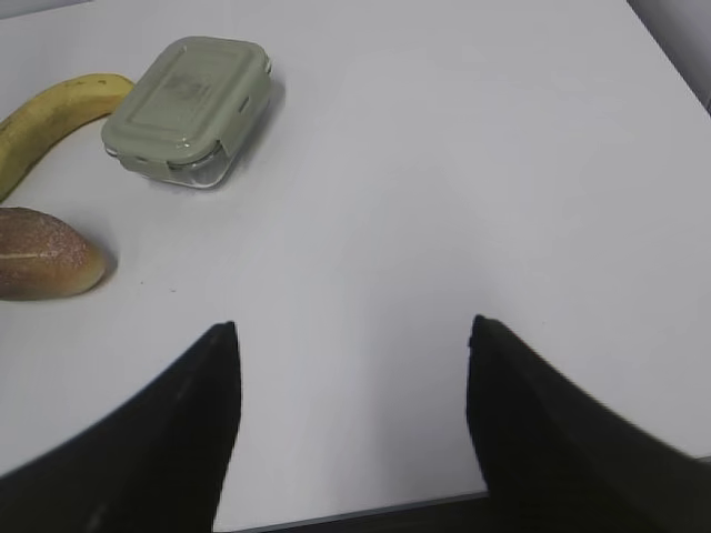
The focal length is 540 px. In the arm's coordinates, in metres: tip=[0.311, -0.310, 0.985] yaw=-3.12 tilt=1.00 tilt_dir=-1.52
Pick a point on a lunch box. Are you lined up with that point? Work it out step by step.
Lunch box: at (188, 108)
Spot straight below the gripper: (366, 506)
Offset right in the picture ≈ -0.131 m
Offset up in the picture ≈ 0.282 m
Picture right, in the arm's axes = (cos(yaw), sin(yaw)) = (cos(-3.12), sin(-3.12)) = (-1.000, -0.022)
Picture up, in the arm's axes = (-sin(yaw), cos(yaw)) = (0.022, -1.000)
Move = offset right · picture right + offset up · picture up = -0.131 · (-1.000, -0.022) + 0.282 · (0.022, -1.000) = (0.137, -0.279) m
Target = tip + move = (0.311, -0.310) + (0.137, -0.279) = (0.448, -0.589) m
Distance to move = √(0.137² + (-0.279)²) = 0.311 m
Lined up (within 0.02 m)? 0.311 ≥ 0.02, so no
